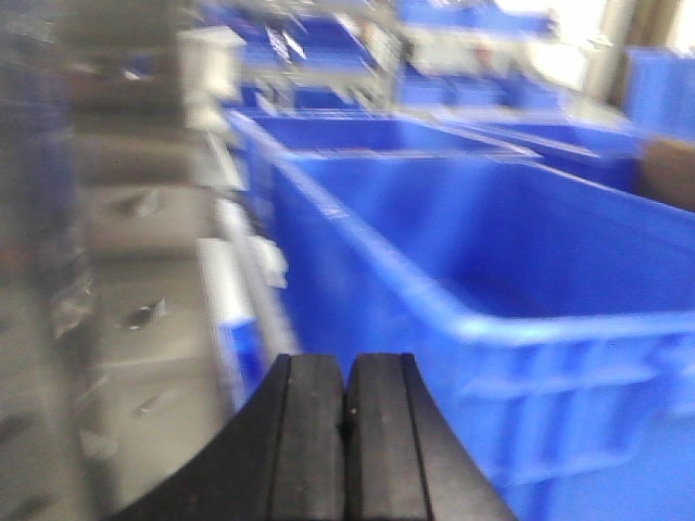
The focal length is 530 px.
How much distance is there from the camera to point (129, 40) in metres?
0.204

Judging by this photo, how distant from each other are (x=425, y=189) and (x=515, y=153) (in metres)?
0.132

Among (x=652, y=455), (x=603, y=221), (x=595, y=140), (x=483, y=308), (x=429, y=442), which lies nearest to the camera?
(x=429, y=442)

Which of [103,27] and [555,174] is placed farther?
[555,174]

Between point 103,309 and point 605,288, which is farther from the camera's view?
point 605,288

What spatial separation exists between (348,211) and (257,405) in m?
0.549

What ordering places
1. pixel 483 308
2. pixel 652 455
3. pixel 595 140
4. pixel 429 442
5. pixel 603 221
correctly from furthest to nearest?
pixel 595 140
pixel 483 308
pixel 603 221
pixel 652 455
pixel 429 442

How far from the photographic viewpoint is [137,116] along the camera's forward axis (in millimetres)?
197

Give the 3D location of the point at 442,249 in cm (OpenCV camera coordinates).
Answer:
(14.3, 1.5, 70.3)

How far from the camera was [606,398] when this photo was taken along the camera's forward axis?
259 mm

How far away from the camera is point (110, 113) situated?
207 millimetres

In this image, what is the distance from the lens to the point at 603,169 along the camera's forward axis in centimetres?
72.0

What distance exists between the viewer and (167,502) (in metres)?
0.068

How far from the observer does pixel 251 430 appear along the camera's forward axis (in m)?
0.084

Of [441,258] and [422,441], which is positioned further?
[441,258]

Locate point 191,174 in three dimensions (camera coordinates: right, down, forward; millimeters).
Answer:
(-54, -24, 207)

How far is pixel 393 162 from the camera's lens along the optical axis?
0.635 m

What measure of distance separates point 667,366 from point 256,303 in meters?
0.383

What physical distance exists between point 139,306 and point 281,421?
0.484 feet

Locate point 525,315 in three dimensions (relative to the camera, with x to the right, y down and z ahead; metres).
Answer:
(0.222, 0.090, 0.623)

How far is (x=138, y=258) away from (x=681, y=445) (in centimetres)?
29.6

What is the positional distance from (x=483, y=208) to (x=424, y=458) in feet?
2.087

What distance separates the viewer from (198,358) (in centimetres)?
25.6
